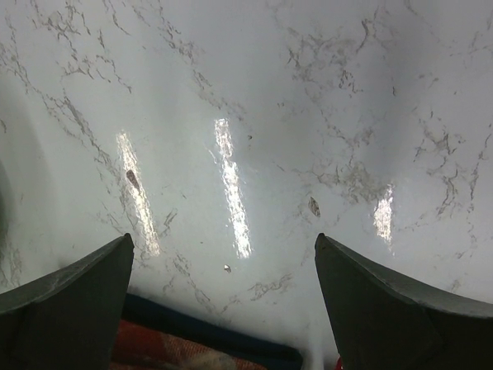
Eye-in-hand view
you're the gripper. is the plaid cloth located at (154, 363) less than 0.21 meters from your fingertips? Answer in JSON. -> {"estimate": true}
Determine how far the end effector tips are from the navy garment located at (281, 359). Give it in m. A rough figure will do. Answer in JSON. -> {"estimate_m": 0.14}
